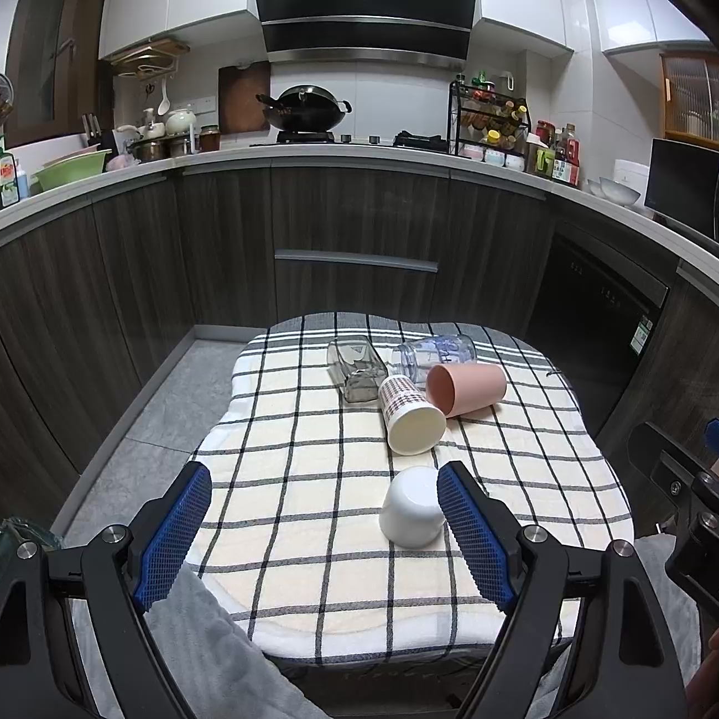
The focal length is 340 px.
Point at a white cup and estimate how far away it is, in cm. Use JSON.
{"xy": [415, 423], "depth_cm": 37.7}
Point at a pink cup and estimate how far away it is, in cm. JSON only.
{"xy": [464, 387], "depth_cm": 41.4}
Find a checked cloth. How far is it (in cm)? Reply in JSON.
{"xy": [292, 552], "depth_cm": 29.9}
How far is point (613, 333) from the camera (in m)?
0.62
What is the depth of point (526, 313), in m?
1.15
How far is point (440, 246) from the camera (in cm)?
107.3
